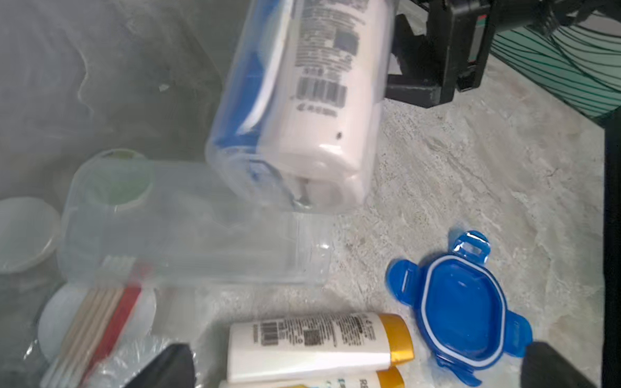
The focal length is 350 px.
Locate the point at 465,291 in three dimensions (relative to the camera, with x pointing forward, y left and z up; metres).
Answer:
(0.297, -0.134, -0.078)

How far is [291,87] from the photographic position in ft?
0.476

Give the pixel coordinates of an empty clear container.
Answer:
(186,226)

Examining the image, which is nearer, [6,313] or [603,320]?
[6,313]

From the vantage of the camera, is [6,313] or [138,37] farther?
[138,37]

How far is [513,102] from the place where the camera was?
0.416m

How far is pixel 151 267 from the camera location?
0.263m

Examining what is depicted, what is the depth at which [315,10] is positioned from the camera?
5.98 inches

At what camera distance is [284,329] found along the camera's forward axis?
9.60 inches

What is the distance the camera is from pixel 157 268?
10.37 inches

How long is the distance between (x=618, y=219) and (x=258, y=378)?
0.429 m

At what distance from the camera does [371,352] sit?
0.238 meters

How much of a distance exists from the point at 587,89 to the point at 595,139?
108mm

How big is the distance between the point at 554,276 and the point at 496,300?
0.086 meters

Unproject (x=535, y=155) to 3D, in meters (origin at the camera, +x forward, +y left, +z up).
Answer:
(0.387, -0.269, 0.042)

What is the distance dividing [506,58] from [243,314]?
0.520m

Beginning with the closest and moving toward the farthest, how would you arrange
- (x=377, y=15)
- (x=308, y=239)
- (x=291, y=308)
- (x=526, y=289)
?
(x=377, y=15) → (x=291, y=308) → (x=308, y=239) → (x=526, y=289)

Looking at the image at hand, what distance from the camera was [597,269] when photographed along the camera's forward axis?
34.0 centimetres
